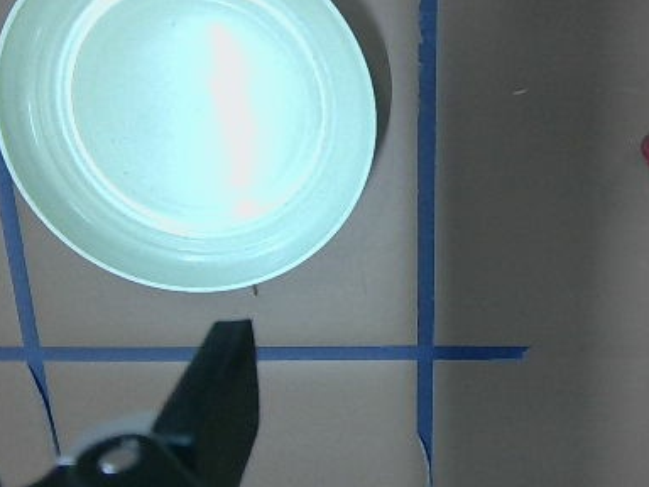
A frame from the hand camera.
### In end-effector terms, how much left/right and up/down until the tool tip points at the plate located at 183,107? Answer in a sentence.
Along its own axes, the gripper should go toward the plate located at 183,107 by 154 millimeters to the left and 3 millimeters up.

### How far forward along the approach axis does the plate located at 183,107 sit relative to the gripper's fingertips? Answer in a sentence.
In the pointing direction, the distance still to close between the jaws and the plate located at 183,107 is 272 millimeters.

